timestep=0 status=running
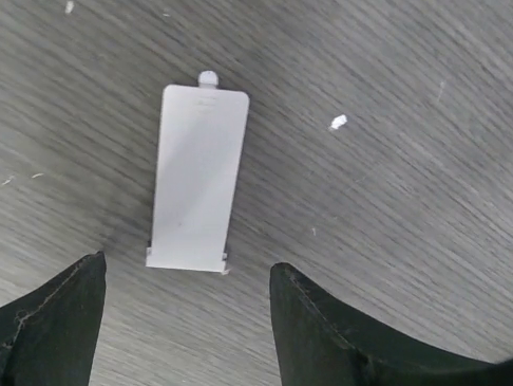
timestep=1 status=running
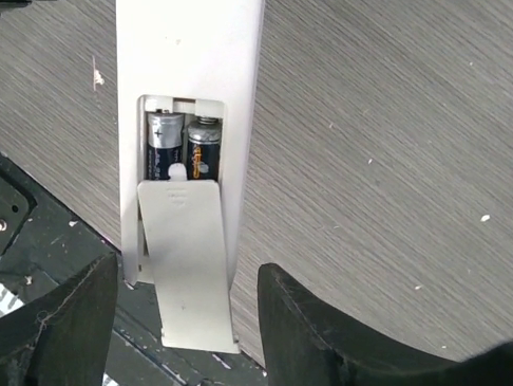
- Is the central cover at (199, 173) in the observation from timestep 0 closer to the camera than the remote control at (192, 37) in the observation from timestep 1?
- No.
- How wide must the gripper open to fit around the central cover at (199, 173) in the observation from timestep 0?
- Around 1.0 inches.
